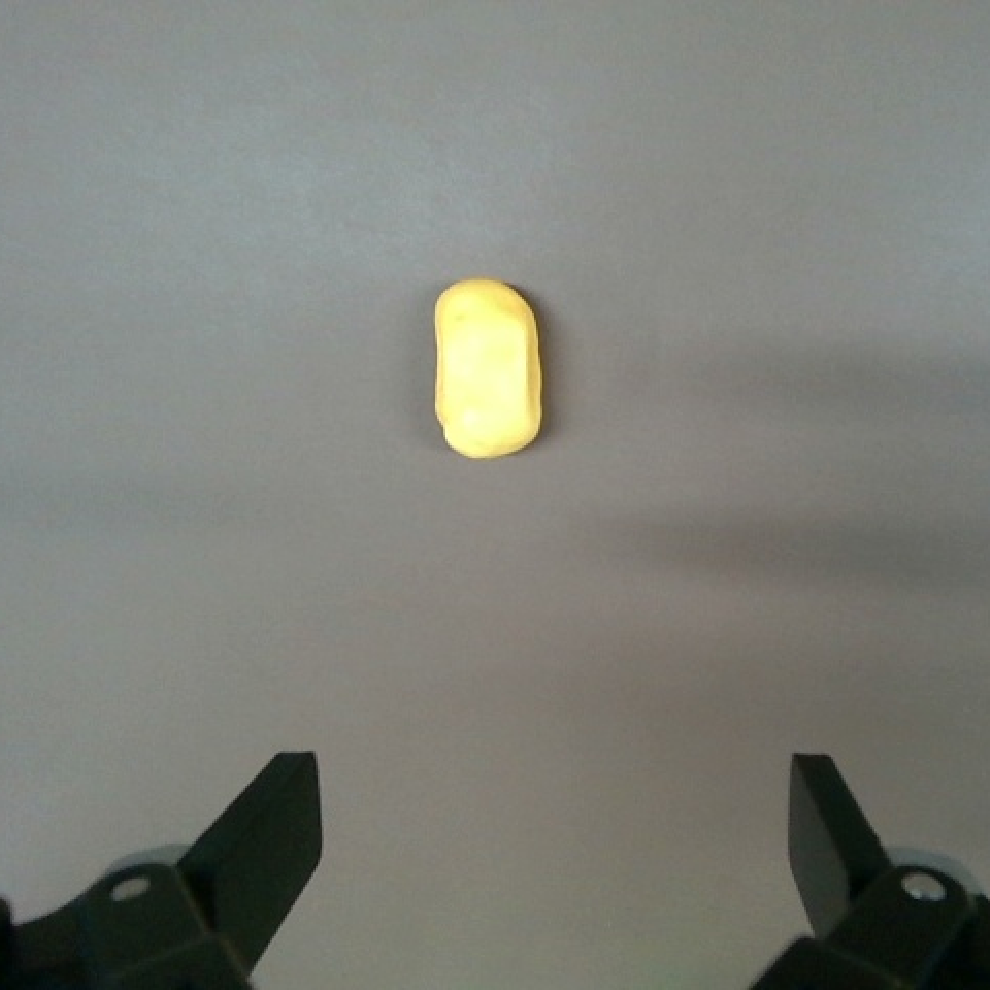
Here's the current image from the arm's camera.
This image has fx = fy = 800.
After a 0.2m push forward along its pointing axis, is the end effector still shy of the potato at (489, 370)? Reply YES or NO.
YES

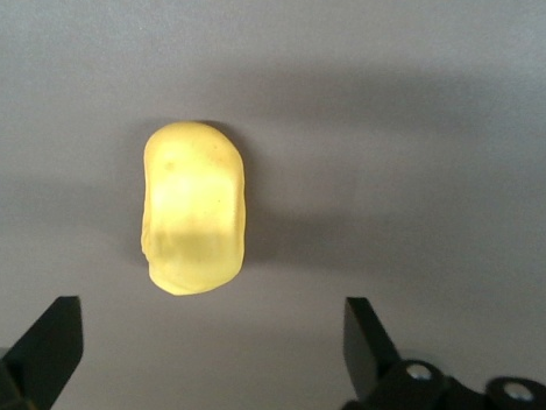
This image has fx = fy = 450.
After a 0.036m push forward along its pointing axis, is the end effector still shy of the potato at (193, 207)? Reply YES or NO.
YES

